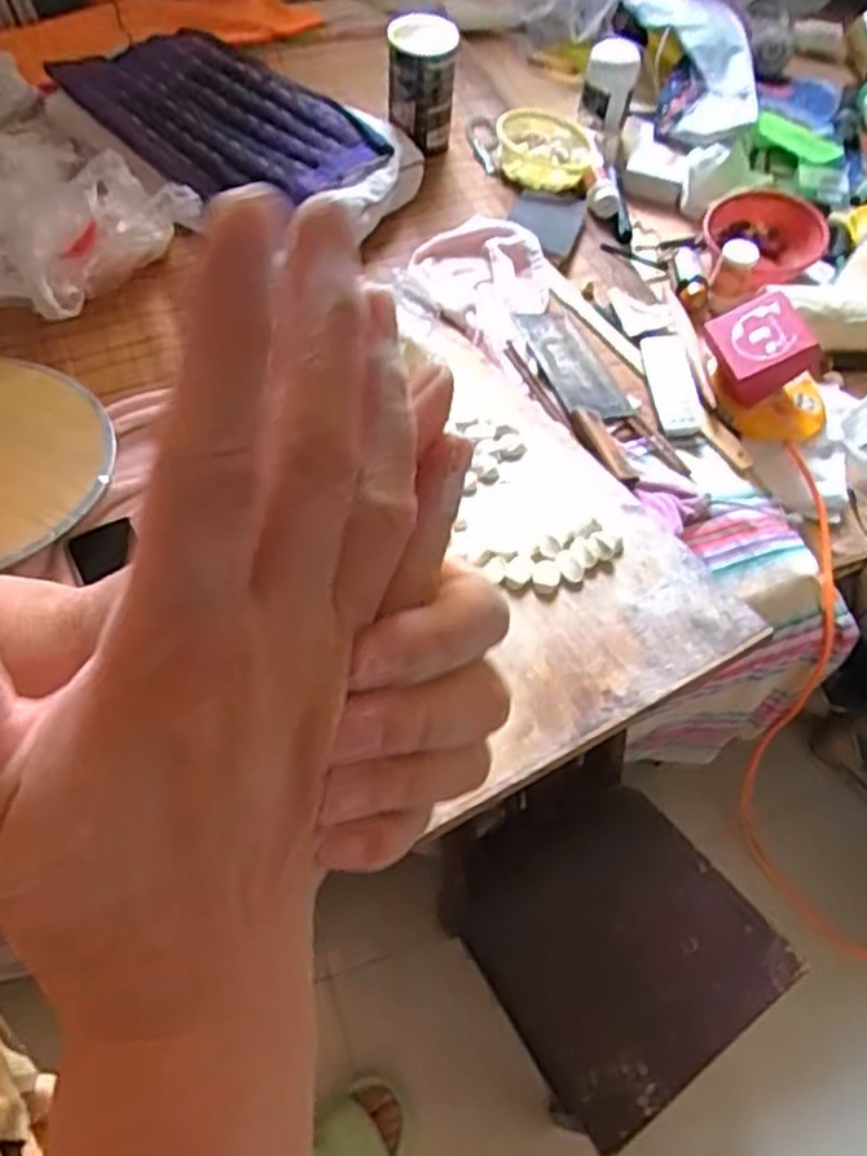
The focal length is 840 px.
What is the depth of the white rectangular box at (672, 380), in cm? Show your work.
Opposite edges: (656, 335), (687, 437)
True size ≈ 13.6 cm
Apparent size = √((687 − 656)² + (437 − 335)²) = 107 px
Distance from the camera = focal length × true size ÷ apparent size = 840 × 13.6 ÷ 107 = 106.8 cm
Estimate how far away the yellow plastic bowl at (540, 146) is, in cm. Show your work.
Opposite edges: (496, 151), (595, 151)
True size ≈ 15.9 cm
Apparent size = 595 − 496 = 99 px
Distance from the camera = focal length × true size ÷ apparent size = 840 × 15.9 ÷ 99 = 134.9 cm
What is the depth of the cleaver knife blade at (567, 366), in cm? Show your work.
Opposite edges: (532, 314), (609, 421)
True size ≈ 16.8 cm
Apparent size = √((609 − 532)² + (421 − 314)²) = 132 px
Distance from the camera = focal length × true size ÷ apparent size = 840 × 16.8 ÷ 132 = 106.9 cm
